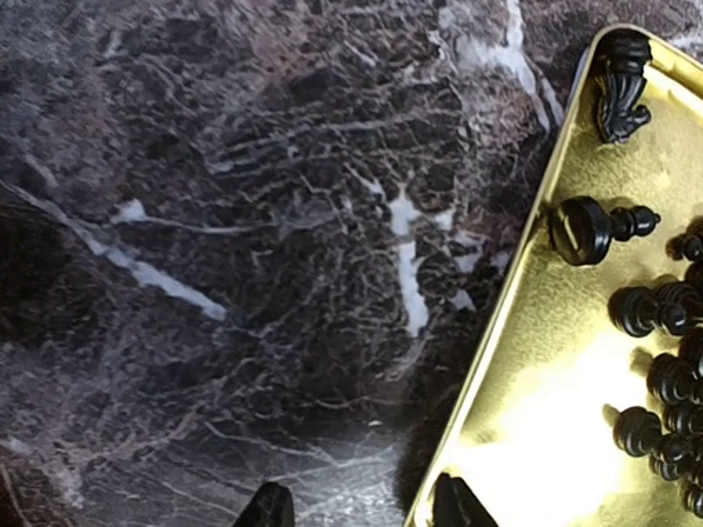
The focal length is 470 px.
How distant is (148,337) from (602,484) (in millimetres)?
153

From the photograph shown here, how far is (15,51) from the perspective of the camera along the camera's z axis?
127 mm

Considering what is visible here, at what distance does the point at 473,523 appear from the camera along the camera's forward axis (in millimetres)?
71

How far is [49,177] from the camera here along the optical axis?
0.425 feet

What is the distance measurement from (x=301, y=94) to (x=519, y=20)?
71mm

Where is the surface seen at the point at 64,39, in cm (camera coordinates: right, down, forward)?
(-9.7, -7.5, 12.7)

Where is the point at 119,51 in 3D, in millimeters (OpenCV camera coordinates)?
(-74, -67, 128)

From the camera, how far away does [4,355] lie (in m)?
0.132

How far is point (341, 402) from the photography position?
13.2 cm

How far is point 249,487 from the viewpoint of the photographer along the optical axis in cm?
13.3

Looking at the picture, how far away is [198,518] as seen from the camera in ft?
0.440

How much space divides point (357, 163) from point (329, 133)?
0.038 feet

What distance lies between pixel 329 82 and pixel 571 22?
3.16 inches

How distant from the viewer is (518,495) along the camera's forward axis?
132 mm

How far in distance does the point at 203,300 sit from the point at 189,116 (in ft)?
0.176

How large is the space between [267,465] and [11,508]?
11.3 cm

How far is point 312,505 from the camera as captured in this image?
13.3 cm

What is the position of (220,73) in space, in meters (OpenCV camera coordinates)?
(-0.039, -0.055, 0.128)
